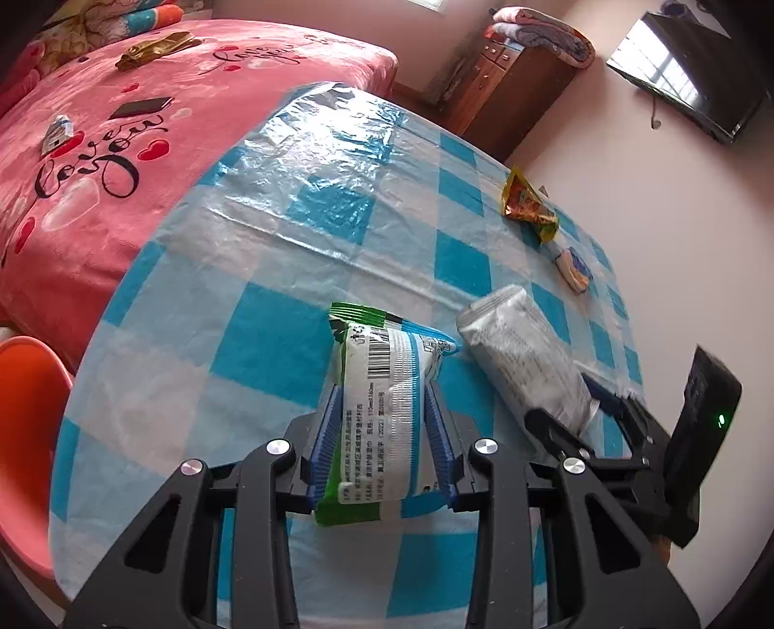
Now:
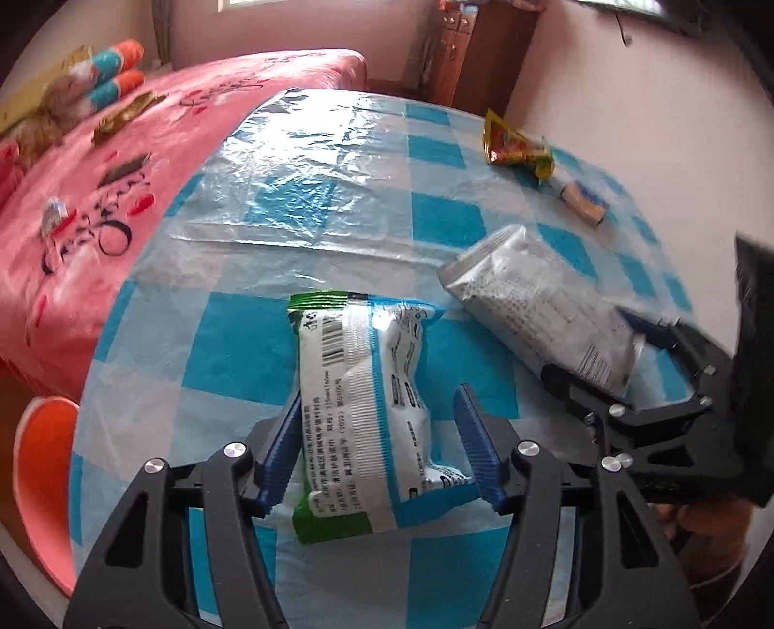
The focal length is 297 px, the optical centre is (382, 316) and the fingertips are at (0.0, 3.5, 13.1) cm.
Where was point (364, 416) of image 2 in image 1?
[401, 426]
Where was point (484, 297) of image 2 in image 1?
[488, 346]
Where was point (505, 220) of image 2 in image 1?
[507, 275]
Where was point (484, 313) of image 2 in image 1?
[486, 359]
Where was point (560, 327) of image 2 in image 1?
[540, 383]
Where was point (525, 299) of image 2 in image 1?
[518, 355]
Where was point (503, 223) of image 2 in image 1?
[506, 278]
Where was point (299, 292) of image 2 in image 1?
[339, 302]
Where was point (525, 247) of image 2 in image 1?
[524, 309]
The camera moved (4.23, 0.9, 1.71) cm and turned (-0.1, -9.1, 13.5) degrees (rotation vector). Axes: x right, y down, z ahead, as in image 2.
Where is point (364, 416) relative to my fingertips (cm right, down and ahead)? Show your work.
Match in image 1: (401, 426)
Lens distortion: small
Without the rotation = (401, 426) rotated by (0.1, 9.1, -13.5) degrees = (475, 415)
Disparity in x = 475 − 364 = 111 px
Pixels from centre = 475 − 382 = 93 px
Depth = (focal length × move right − pixels from centre × move ahead) / disparity = (297 × 4.23 − 93 × 1.71) / 111 = (1256.31 − 159.03) / 111 = 1097.28 / 111 = 9.9 cm
Right of the camera ≈ -0.6 cm
Down from the camera ≈ 3.5 cm
Offset = (right, down, depth) − fingertips = (-0.6, 3.5, 9.9) − (0.0, 3.5, 13.1) = (-0.6, 0.0, -3.2) cm
Is that point where the fingertips would close? maybe
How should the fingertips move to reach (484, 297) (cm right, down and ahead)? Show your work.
Match in image 1: (488, 346)
Lens distortion: small
Without the rotation = (488, 346) rotated by (0.1, 9.1, -13.5) degrees = (549, 314)
Disparity in x = 549 − 484 = 65 px
Pixels from centre = 549 − 382 = 167 px
Depth = (focal length × move right − pixels from centre × move ahead) / disparity = (297 × 4.23 − 167 × 1.71) / 65 = (1256.31 − 285.57) / 65 = 970.74 / 65 = 14.9 cm
Right of the camera ≈ 5.4 cm
Down from the camera ≈ -1.0 cm
Offset = (right, down, depth) − fingertips = (5.4, -1.0, 14.9) − (0.0, 3.5, 13.1) = (5.4, -4.5, 1.8) cm
Is that point where the fingertips would close? no
